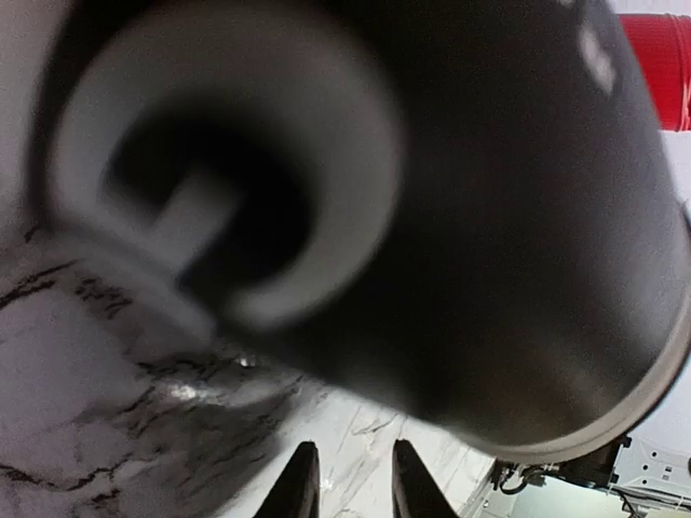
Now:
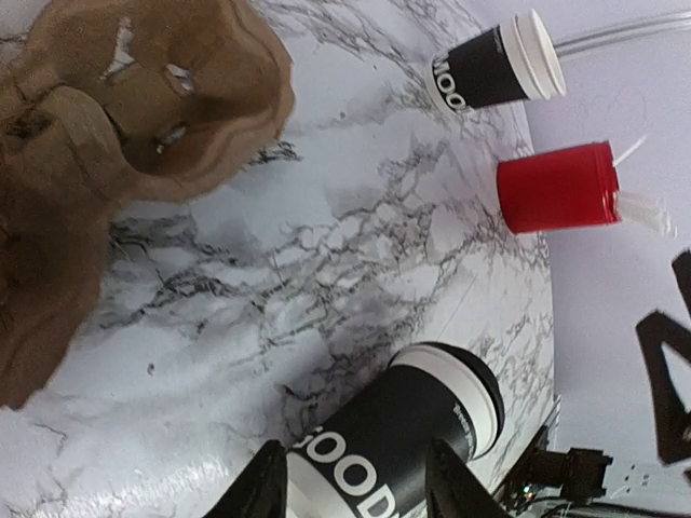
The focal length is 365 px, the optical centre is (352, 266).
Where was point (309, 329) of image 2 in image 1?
[39, 295]
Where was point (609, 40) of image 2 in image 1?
out of view
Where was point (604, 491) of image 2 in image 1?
[616, 478]
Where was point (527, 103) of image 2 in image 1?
out of view
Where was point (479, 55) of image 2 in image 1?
out of view
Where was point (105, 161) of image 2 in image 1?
moved
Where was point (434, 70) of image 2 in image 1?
out of view
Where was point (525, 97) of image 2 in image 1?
out of view
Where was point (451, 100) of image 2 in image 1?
out of view
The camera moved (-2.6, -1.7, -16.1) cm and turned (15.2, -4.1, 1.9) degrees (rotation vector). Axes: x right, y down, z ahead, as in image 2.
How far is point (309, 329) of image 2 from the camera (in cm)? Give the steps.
Match in image 1: (39, 295)
Lens distortion: too large to triangulate
Depth by eye ~ 20.9 cm
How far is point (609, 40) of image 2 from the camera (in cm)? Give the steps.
Match in image 1: out of view, so can't triangulate
Depth by eye ~ 50.6 cm
